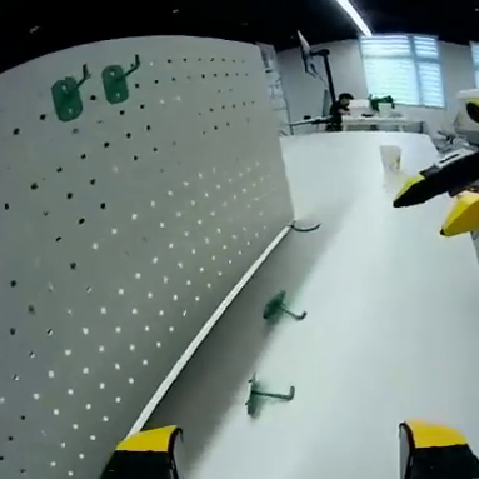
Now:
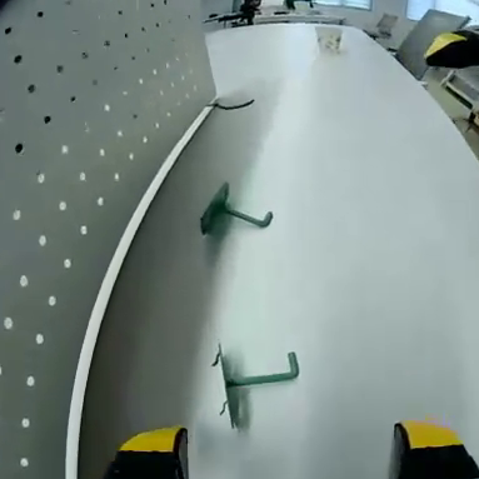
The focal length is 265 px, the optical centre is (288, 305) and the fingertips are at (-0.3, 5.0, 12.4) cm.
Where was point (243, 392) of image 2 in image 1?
[260, 401]
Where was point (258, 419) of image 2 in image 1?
[267, 422]
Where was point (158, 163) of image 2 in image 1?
[239, 274]
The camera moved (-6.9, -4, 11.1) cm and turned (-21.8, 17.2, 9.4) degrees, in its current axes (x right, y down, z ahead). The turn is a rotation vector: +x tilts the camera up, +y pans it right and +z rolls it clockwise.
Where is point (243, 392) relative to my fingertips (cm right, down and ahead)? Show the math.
In image 1: (260, 401)
Lens distortion: small
Corrected for the turn = (260, 401) rotated by (21.8, -17.2, -9.4) degrees = (187, 309)
Disparity in y = 309 − 392 = -83 px
Pixels from centre = 309 − 305 = 4 px
Depth = (focal length × move down − pixels from centre × move ahead) / disparity = (265 × (-4) − 4 × 11.1) / (-83) = (-1060 − 44.4) / (-83) = -1104.4 / (-83) = 13.3 cm
Right of the camera ≈ -2.4 cm
Down from the camera ≈ 4.6 cm
Offset = (right, down, depth) − fingertips = (-2.4, 4.6, 13.3) − (-0.3, 5.0, 12.4) = (-2.1, -0.4, 0.9) cm
Between the fingers? maybe
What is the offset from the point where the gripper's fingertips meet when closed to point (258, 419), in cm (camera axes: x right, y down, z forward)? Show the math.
In image 1: (267, 422)
Lens distortion: small
Corrected for the turn = (267, 422) rotated by (21.8, -17.2, -9.4) degrees = (199, 326)
Disparity in y = 326 − 419 = -93 px
Pixels from centre = 326 − 305 = 21 px
Depth = (focal length × move down − pixels from centre × move ahead) / disparity = (265 × (-4) − 21 × 11.1) / (-93) = (-1060 − 233.1) / (-93) = -1293.1 / (-93) = 13.9 cm
Right of the camera ≈ -1.7 cm
Down from the camera ≈ 6.4 cm
Offset = (right, down, depth) − fingertips = (-1.7, 6.4, 13.9) − (-0.3, 5.0, 12.4) = (-1.4, 1.4, 1.5) cm
Between the fingers? maybe
